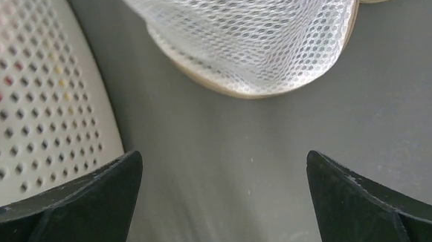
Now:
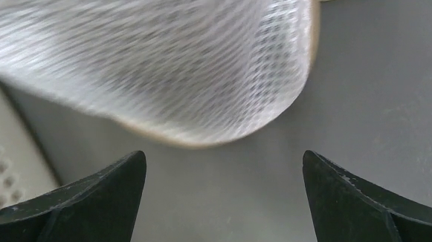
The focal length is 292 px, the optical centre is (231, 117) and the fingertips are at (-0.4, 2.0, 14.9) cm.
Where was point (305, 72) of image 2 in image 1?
[338, 52]
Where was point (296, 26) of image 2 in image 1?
[341, 15]
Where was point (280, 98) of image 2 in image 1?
[316, 68]
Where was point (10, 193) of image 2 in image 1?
[82, 93]
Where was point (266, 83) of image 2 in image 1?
[309, 54]
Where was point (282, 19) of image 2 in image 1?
[332, 8]
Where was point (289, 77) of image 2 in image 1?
[327, 52]
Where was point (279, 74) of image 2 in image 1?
[320, 48]
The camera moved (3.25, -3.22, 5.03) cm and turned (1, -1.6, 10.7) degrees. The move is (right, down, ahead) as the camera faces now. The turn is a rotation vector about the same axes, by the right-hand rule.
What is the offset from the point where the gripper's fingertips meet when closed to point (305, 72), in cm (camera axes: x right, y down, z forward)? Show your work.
Match in image 1: (338, 52)
Lens distortion: small
With the camera's turn undone = (338, 52) rotated by (-1, 1.6, -10.7) degrees = (333, 37)
Parallax in y = 37 - 72 = -35 px
Pixels from centre = 37 - 117 = -80 px
Depth = (focal length × move down - pixels from centre × move ahead) / parallax = (292 × (-3.22) - (-80) × 5.03) / (-35) = (-940.24 - (-402.4)) / (-35) = -537.84 / (-35) = 15.4 cm
Right of the camera = (x - centre x) × depth / focal length = (305 - 231) × 15.4 / 292 = 3.9 cm
Down from the camera = (y - centre y) × depth / focal length = (72 - 117) × 15.4 / 292 = -2.4 cm
From the fingertips = (right, down, depth) - fingertips = (3.9, -2.4, 15.4) - (-0.4, 2.0, 14.9) = (4.3, -4.4, 0.5) cm
Between the fingers? no
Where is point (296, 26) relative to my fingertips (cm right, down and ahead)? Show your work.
Match in image 1: (341, 15)
Lens distortion: small
With the camera's turn undone = (341, 15) rotated by (-1, 1.6, -10.7) degrees = (329, 0)
Parallax in x = 329 - 296 = 33 px
Pixels from centre = 329 - 231 = 98 px
Depth = (focal length × move right - pixels from centre × move ahead) / parallax = (292 × 3.25 - 98 × 5.03) / 33 = (949 - 492.94) / 33 = 456.06 / 33 = 13.8 cm
Right of the camera = (x - centre x) × depth / focal length = (296 - 231) × 13.8 / 292 = 3.1 cm
Down from the camera = (y - centre y) × depth / focal length = (26 - 117) × 13.8 / 292 = -4.3 cm
From the fingertips = (right, down, depth) - fingertips = (3.1, -4.3, 13.8) - (-0.4, 2.0, 14.9) = (3.5, -6.3, -1.1) cm
Between the fingers? no
